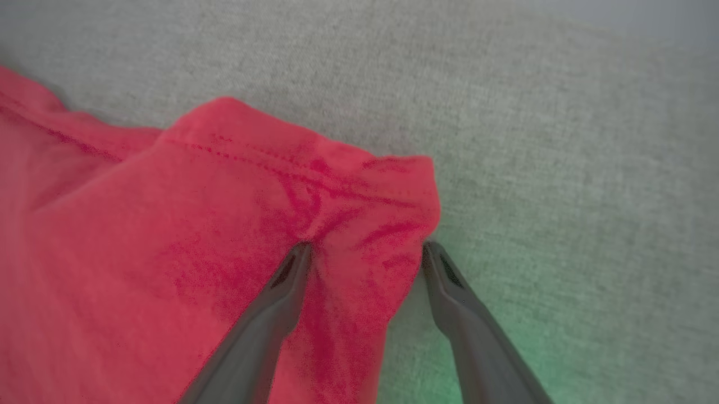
The camera sees the spot at (608, 60) at a depth of 11.8 centimeters.
The Euclidean distance from the spot at (516, 189) to the spot at (417, 107) measures 5.4 centimeters.
The distance from the camera to the spot at (455, 112) is 12.1 centimeters.
In the real scene, the spot at (436, 49) and the spot at (77, 84) are separated by 18.5 centimeters, point to point.
Measured from the camera, the spot at (417, 107) is 12.3 centimeters away.
The straight-line distance between the spot at (601, 158) and the spot at (455, 112) is 6.2 centimeters.
Measured from the camera, the spot at (436, 49) is 12.5 centimeters away.
Along the camera's viewing axis, the spot at (601, 158) is 11.2 centimeters out.
